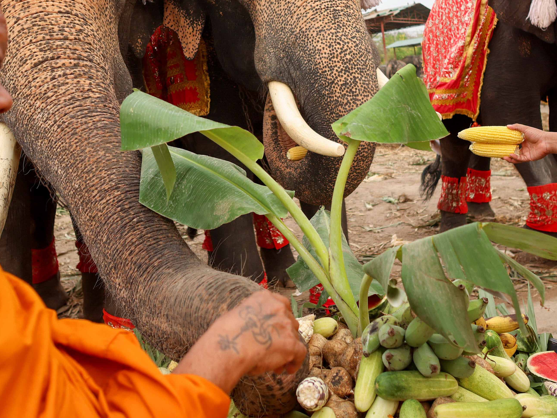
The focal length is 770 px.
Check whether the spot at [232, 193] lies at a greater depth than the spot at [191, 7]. No.
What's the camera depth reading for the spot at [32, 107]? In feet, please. 6.6ft.
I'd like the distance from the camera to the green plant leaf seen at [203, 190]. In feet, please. 5.8ft.
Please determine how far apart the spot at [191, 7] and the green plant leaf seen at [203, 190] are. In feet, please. 5.0ft.
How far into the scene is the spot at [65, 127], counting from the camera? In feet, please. 6.4ft.
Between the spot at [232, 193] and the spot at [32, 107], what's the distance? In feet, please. 2.1ft.
